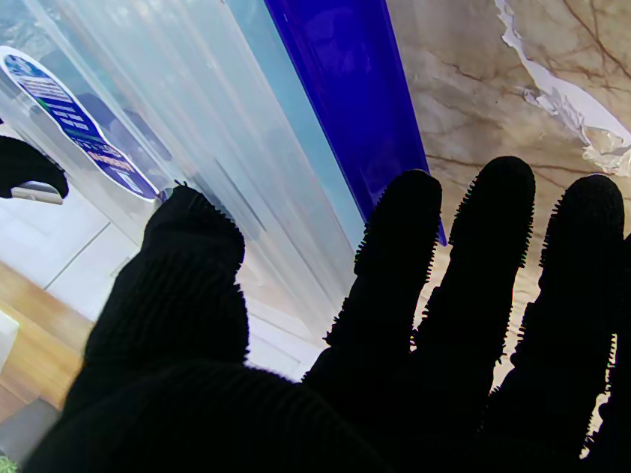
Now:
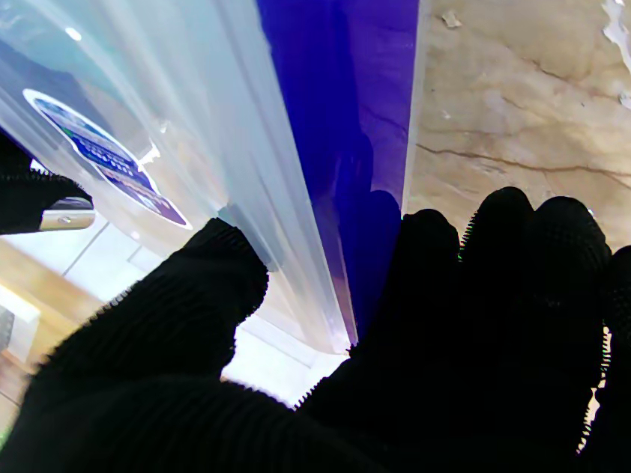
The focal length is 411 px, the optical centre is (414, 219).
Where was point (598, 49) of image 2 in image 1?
[501, 53]
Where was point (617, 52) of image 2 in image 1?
[516, 54]
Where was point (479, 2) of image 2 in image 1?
[404, 14]
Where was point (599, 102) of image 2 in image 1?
[508, 99]
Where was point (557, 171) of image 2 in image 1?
hidden
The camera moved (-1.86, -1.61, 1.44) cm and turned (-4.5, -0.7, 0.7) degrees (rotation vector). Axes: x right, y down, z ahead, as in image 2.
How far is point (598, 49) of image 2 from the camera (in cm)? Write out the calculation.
Match in image 1: (501, 53)
Lens distortion: small
With the camera's turn undone = (501, 53) rotated by (4.5, 0.7, -0.7) degrees = (507, 12)
Disparity in x = 507 - 598 = -91 px
Pixels from centre = 507 - 414 = 93 px
Depth = (focal length · move right - pixels from centre · move ahead) / disparity = (411 · (-1.86) - 93 · 1.44) / (-91) = (-764.46 - 133.92) / (-91) = -898.38 / (-91) = 9.9 cm
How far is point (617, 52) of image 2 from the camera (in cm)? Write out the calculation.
Match in image 1: (516, 54)
Lens distortion: small
With the camera's turn undone = (516, 54) rotated by (4.5, 0.7, -0.7) degrees = (523, 13)
Disparity in x = 523 - 617 = -94 px
Pixels from centre = 523 - 414 = 109 px
Depth = (focal length · move right - pixels from centre · move ahead) / disparity = (411 · (-1.86) - 109 · 1.44) / (-94) = (-764.46 - 156.96) / (-94) = -921.42 / (-94) = 9.8 cm
